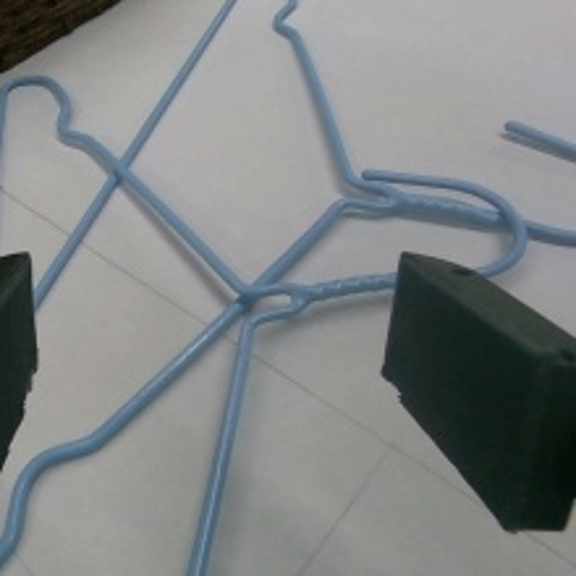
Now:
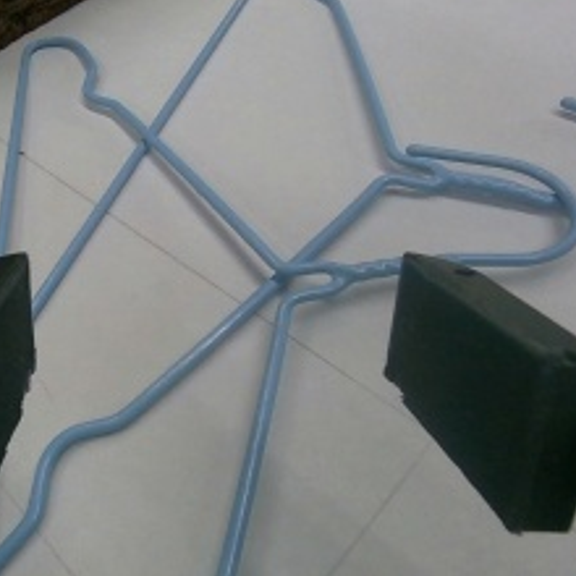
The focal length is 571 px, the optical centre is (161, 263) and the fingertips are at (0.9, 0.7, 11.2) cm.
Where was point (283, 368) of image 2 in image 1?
[247, 386]
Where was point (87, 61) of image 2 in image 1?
[61, 98]
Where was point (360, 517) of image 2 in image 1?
[322, 524]
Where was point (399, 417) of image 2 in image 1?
[357, 429]
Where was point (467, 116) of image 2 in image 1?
[418, 141]
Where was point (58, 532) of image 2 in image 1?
[34, 553]
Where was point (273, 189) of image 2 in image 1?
[237, 216]
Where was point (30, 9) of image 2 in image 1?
[6, 49]
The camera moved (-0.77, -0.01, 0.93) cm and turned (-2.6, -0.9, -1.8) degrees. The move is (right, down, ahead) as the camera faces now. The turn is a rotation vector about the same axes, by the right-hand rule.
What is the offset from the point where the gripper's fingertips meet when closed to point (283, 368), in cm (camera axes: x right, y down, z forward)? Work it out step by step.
Match in image 1: (247, 386)
Lens distortion: small
Corrected for the turn = (247, 386) rotated by (2.6, 0.9, 1.8) degrees = (252, 362)
Disparity in x = 252 - 283 = -31 px
Pixels from centre = 252 - 161 = 91 px
Depth = (focal length × move right - pixels from centre × move ahead) / disparity = (571 × (-0.77) - 91 × 0.93) / (-31) = (-439.67 - 84.63) / (-31) = -524.3 / (-31) = 16.9 cm
Right of the camera = (x - centre x) × depth / focal length = (283 - 161) × 16.9 / 571 = 3.6 cm
Down from the camera = (y - centre y) × depth / focal length = (368 - 263) × 16.9 / 571 = 3.1 cm
From the fingertips = (right, down, depth) - fingertips = (3.6, 3.1, 16.9) - (0.9, 0.7, 11.2) = (2.7, 2.4, 5.7) cm
Between the fingers? no
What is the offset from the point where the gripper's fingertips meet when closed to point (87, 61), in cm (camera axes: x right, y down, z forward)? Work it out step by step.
Match in image 1: (61, 98)
Lens distortion: small
Corrected for the turn = (61, 98) rotated by (2.6, 0.9, 1.8) degrees = (75, 67)
Disparity in x = 75 - 87 = -12 px
Pixels from centre = 75 - 161 = -86 px
Depth = (focal length × move right - pixels from centre × move ahead) / disparity = (571 × (-0.77) - (-86) × 0.93) / (-12) = (-439.67 - (-79.98)) / (-12) = -359.69 / (-12) = 30.0 cm
Right of the camera = (x - centre x) × depth / focal length = (87 - 161) × 30.0 / 571 = -3.9 cm
Down from the camera = (y - centre y) × depth / focal length = (61 - 263) × 30.0 / 571 = -10.6 cm
From the fingertips = (right, down, depth) - fingertips = (-3.9, -10.6, 30.0) - (0.9, 0.7, 11.2) = (-4.8, -11.3, 18.8) cm
Between the fingers? no
